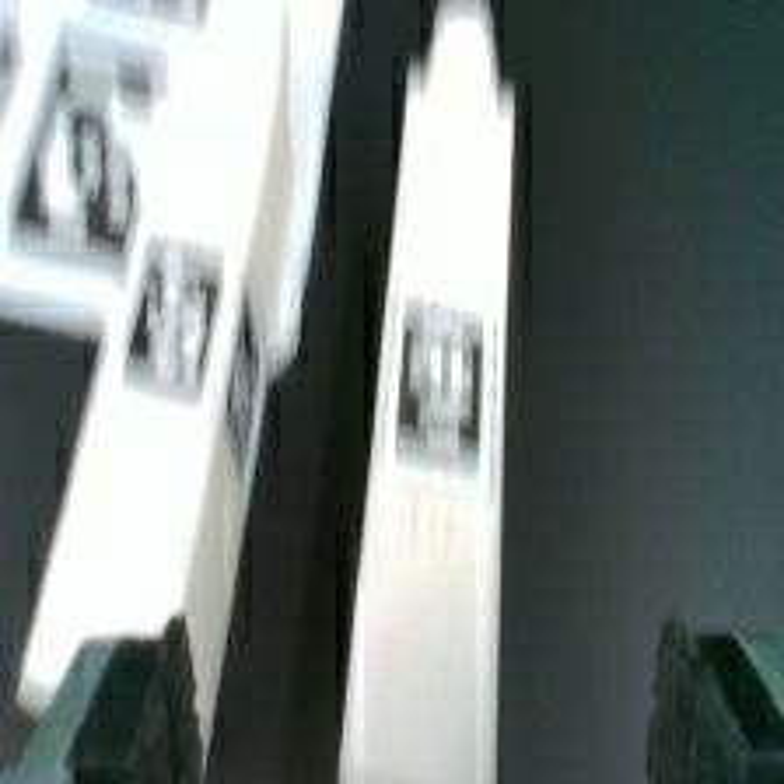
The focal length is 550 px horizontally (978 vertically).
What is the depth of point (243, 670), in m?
0.145
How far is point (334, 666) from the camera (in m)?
0.146
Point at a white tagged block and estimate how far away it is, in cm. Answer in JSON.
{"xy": [421, 673], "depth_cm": 11.3}
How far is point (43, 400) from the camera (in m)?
0.173
